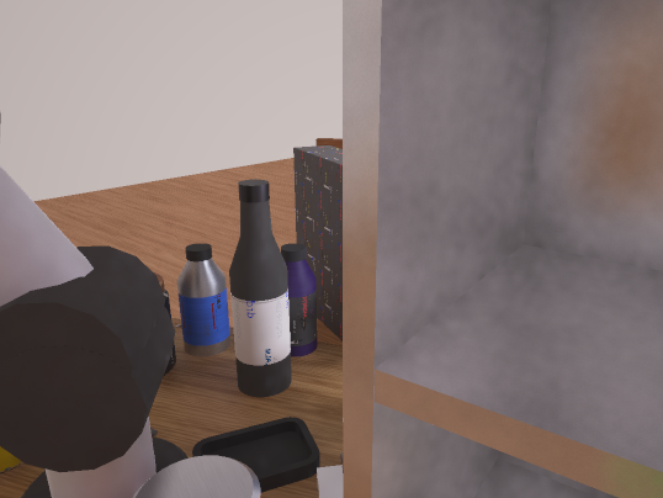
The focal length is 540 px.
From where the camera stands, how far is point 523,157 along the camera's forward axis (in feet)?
1.173

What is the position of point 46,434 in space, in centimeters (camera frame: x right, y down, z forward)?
(-17.8, 11.7, 35.5)

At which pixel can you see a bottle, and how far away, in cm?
[301,300], 64.8 cm

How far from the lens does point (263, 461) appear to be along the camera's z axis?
0.495 meters

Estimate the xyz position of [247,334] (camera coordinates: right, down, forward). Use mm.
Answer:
(-86, 90, 571)

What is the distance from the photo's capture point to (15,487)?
482mm

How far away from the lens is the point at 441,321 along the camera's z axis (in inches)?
11.09

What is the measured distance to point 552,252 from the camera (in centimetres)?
38.2

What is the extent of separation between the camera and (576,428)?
7.72 inches

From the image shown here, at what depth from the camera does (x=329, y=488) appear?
44.7cm

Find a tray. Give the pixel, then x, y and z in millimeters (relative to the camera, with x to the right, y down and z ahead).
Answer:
(269, 450), at (-57, 188, 508)

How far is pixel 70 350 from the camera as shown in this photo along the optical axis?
0.338 m
